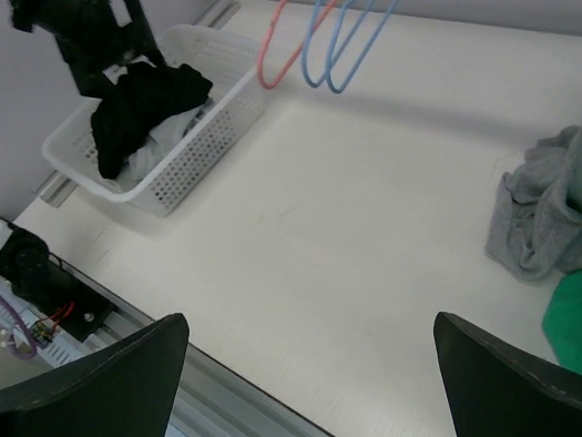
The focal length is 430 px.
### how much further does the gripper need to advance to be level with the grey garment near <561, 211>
22.9 centimeters

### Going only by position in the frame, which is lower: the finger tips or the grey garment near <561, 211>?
the finger tips

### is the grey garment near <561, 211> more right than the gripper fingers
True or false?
true

